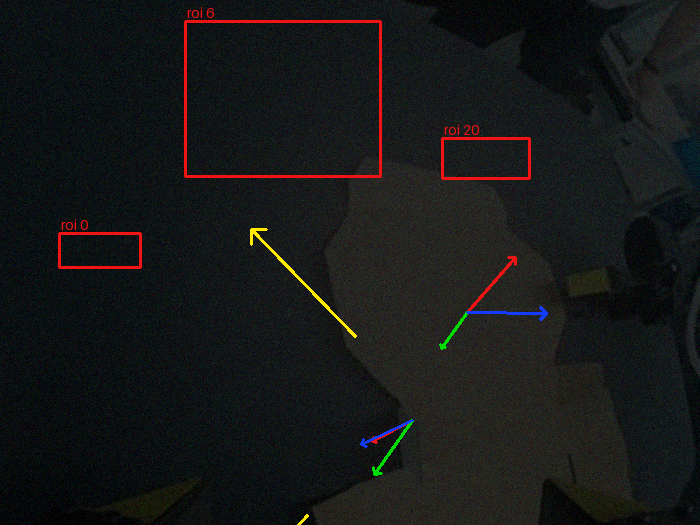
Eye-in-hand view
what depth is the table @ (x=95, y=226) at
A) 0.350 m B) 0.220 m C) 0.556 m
B
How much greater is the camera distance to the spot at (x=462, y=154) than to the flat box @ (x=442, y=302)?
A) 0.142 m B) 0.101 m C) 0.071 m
B
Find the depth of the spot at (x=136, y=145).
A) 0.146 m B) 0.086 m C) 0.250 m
C
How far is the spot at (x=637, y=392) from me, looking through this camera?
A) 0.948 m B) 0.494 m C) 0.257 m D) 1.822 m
B
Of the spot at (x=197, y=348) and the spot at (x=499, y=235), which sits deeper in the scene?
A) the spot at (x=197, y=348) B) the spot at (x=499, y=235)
B
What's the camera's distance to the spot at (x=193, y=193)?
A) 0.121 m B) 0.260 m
B
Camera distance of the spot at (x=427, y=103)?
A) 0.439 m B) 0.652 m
A
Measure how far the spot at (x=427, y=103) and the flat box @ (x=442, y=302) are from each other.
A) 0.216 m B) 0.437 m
A
